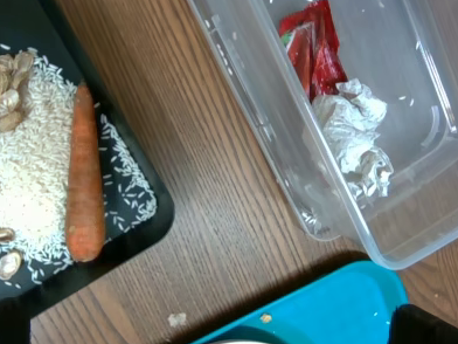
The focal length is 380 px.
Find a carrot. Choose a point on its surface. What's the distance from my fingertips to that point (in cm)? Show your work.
Where the fingertips would meet: pixel (206, 319), depth: about 9.5 cm
Carrot: pixel (85, 208), depth: about 26.7 cm
Ahead = object depth - fingertip depth = 26.7 - 9.5 = 17.2 cm
Right of the fingertips: about -8.7 cm
Down from the fingertips: about -1.7 cm
Straight-line distance = sqrt(ahead^2 + right^2 + down^2) = sqrt(17.2^2 + (-8.7)^2 + (-1.7)^2) = 19.3 cm
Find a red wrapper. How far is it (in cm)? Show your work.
Location: (306, 26)
Opposite edges: (302, 11), (326, 94)
Apparent span = sqrt((326 - 302)^2 + (94 - 11)^2) = 86 px
Physical span: about 6.6 cm
Depth = focal length * physical span / apparent span = 380 * 6.6 / 86 = 29.2 cm
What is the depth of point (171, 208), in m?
0.306
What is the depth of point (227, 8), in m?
0.282
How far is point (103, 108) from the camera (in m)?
0.287
